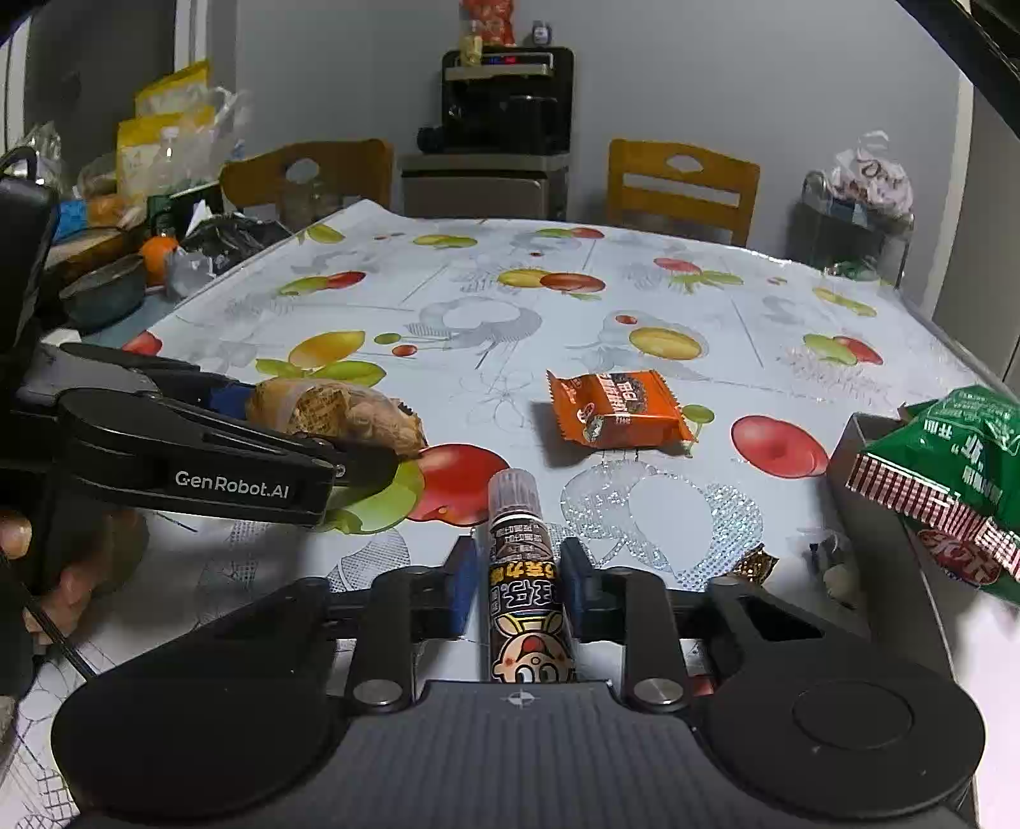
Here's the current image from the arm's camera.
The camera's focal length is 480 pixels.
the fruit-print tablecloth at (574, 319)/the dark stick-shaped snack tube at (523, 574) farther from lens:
fruit-print tablecloth
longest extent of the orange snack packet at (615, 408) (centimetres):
6.6
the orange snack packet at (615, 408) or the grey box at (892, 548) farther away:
orange snack packet
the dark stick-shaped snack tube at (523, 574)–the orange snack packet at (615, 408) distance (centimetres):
11.5
